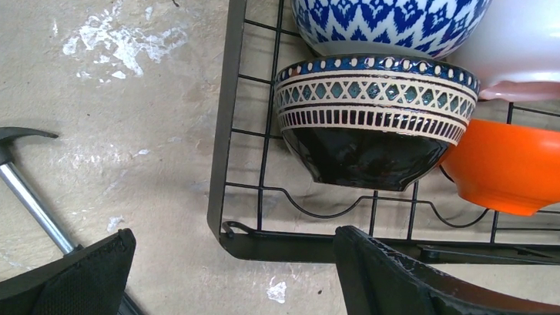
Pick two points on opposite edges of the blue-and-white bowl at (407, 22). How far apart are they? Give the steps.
Actual span ≈ 9.2 cm
Opposite edges: (296, 24), (477, 24)
Span in pixels = 477 − 296 = 181 px
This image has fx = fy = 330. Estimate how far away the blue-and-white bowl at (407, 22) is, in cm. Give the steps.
Distance = focal length × actual span / span in pixels = 330 × 9.2 / 181 = 16.8 cm
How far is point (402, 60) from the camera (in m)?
0.142
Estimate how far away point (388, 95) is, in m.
0.145
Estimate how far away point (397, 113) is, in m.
0.148
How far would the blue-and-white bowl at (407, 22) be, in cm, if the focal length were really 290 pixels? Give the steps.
Distance = focal length × actual span / span in pixels = 290 × 9.2 / 181 = 14.7 cm
